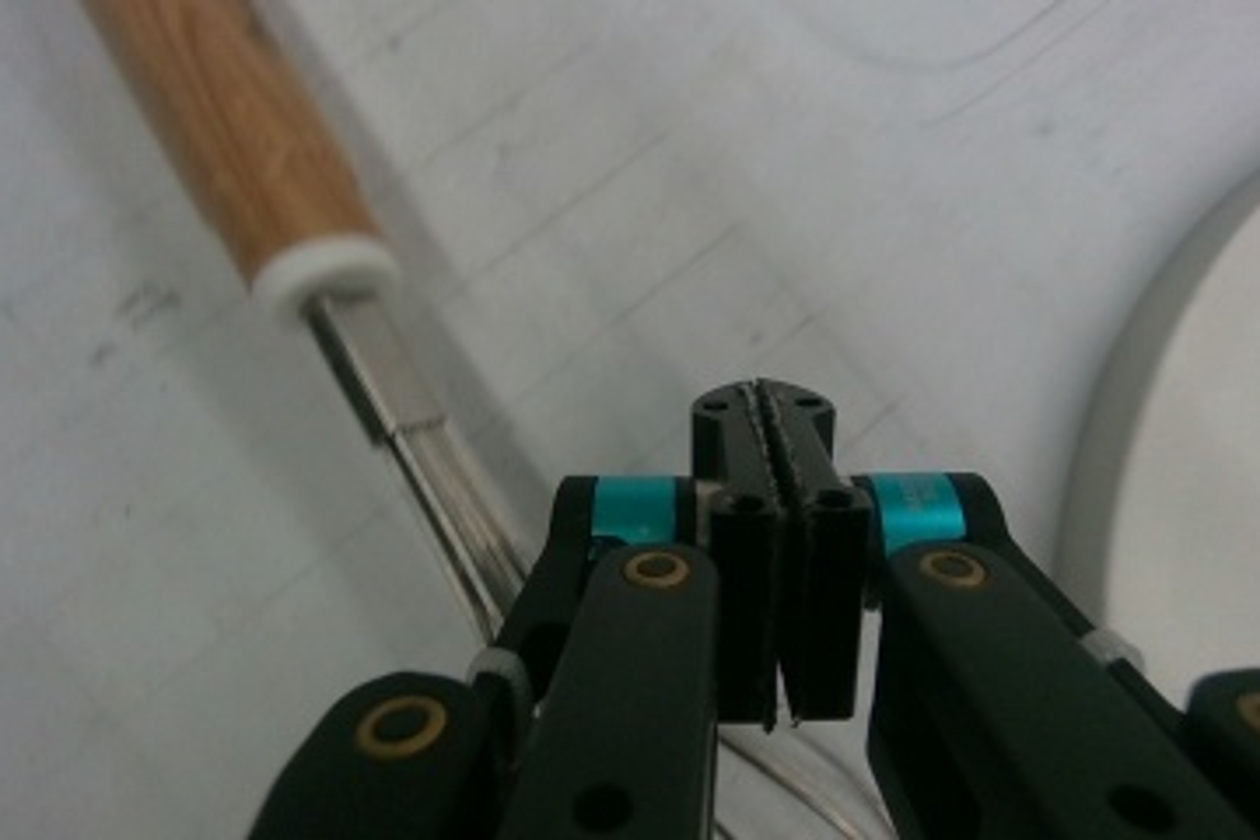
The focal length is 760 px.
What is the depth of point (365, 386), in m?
0.12
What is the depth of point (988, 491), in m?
0.08
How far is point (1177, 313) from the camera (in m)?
0.12
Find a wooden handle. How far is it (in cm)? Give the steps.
Pixel: (260, 166)
Opposite edges: (171, 152), (299, 80)
Size in pixels = sqrt((299 - 171)**2 + (152 - 80)**2) = 147 px
Actual size ~ 2.2 cm
Depth = focal length * actual size / size in pixels = 760 * 2.2 / 147 = 11.4 cm
